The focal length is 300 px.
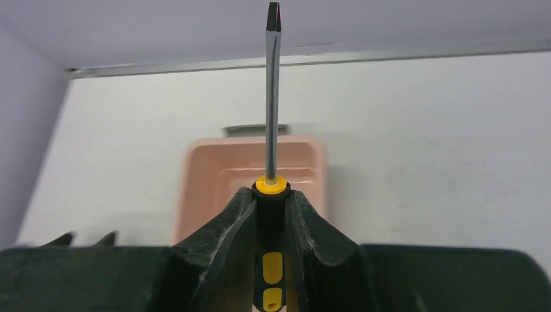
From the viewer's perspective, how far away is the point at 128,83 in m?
0.702

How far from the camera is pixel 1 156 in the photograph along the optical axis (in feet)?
2.231

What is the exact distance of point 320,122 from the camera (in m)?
0.570

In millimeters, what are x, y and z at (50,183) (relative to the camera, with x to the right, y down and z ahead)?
(-494, 61, 654)

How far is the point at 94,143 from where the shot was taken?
2.181ft

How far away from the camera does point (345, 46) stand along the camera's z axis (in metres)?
0.601

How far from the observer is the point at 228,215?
0.102 metres

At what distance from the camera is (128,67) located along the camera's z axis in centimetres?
71.9

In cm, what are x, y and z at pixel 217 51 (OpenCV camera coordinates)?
(-12.7, -22.8, 65.6)

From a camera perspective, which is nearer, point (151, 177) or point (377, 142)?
point (377, 142)

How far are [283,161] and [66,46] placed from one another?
0.600 meters

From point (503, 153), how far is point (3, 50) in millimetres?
1040

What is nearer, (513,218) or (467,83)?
(513,218)

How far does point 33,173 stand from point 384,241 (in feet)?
2.575

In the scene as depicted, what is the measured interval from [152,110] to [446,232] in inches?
24.24

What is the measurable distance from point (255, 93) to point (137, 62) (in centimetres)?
31.5

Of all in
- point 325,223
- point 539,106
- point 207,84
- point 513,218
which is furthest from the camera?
point 207,84

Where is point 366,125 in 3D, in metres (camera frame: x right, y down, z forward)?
(0.166, -0.056, 0.550)

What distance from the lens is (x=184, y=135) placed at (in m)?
0.624

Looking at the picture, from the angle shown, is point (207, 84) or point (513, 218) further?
point (207, 84)

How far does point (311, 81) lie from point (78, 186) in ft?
1.771

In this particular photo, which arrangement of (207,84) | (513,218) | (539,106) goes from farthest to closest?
(207,84)
(539,106)
(513,218)

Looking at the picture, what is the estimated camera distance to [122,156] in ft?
2.093
